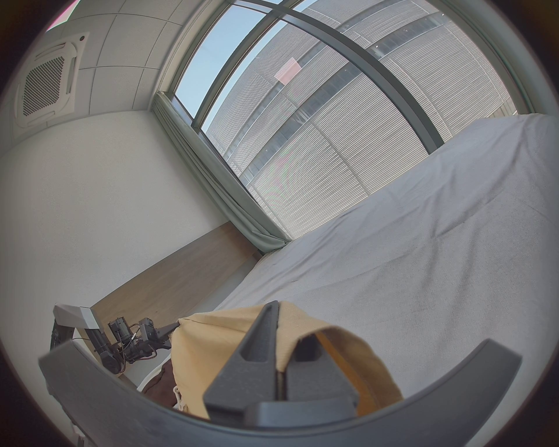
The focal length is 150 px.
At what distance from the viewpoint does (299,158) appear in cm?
107.1

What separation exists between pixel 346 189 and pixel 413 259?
0.85m

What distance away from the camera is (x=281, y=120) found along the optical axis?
1024mm

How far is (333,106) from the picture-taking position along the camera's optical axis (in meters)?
0.84

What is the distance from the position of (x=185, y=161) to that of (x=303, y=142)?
1.30 meters

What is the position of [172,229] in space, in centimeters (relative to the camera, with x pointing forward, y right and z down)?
(105.2, -85.0, 4.7)

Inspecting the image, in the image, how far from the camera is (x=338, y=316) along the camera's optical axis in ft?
0.88

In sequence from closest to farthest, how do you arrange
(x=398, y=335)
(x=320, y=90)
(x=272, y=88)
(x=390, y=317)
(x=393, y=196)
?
(x=398, y=335) < (x=390, y=317) < (x=393, y=196) < (x=320, y=90) < (x=272, y=88)

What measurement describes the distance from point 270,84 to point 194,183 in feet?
3.85

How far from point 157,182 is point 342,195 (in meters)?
1.58

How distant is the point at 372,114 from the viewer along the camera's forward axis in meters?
0.76

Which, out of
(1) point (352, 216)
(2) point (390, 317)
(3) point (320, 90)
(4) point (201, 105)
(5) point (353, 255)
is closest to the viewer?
(2) point (390, 317)

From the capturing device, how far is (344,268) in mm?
407

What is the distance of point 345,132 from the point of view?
87.5cm

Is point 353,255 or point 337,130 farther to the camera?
point 337,130

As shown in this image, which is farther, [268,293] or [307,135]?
[307,135]

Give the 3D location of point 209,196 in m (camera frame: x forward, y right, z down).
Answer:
(1.425, -0.699, -0.276)

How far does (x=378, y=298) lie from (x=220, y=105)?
1815 millimetres

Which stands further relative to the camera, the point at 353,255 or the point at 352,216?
the point at 352,216

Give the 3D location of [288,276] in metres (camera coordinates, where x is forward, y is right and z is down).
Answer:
(0.634, 0.039, 0.228)

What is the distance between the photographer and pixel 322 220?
1.16 meters

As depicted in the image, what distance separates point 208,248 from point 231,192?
0.51 m

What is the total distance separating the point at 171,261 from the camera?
896mm
